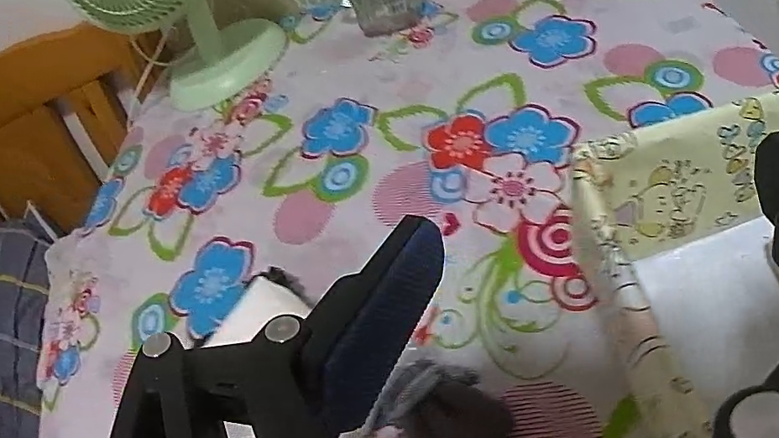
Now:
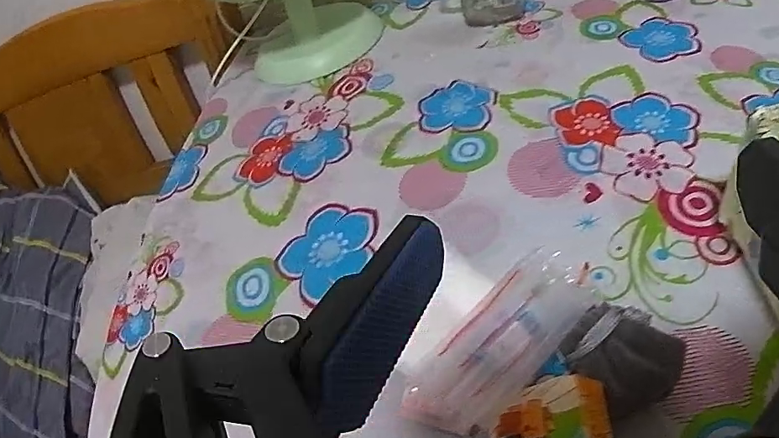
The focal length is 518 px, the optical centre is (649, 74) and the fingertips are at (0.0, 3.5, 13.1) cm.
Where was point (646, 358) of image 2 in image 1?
[465, 424]
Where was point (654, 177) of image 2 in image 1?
[517, 205]
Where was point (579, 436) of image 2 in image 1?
out of view
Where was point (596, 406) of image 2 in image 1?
out of view
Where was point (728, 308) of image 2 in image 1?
[577, 362]
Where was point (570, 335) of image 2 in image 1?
[388, 393]
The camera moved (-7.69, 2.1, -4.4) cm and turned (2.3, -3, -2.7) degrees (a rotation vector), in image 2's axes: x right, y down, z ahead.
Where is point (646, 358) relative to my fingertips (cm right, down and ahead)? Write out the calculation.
In image 1: (465, 424)
Lens distortion: too large to triangulate
Estimated depth: about 21.5 cm
Right of the camera: about -0.1 cm
Down from the camera: about 13.2 cm
Offset = (right, down, depth) - fingertips = (-0.1, 13.2, 21.5) - (0.0, 3.5, 13.1) = (-0.1, 9.7, 8.4) cm
Between the fingers? no
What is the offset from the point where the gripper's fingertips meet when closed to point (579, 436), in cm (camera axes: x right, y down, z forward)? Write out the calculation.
In image 1: out of view, so can't triangulate
Estimated depth: about 17.1 cm
Right of the camera: about -2.8 cm
Down from the camera: about 14.7 cm
Offset = (right, down, depth) - fingertips = (-2.8, 14.7, 17.1) - (0.0, 3.5, 13.1) = (-2.8, 11.2, 4.0) cm
Between the fingers? no
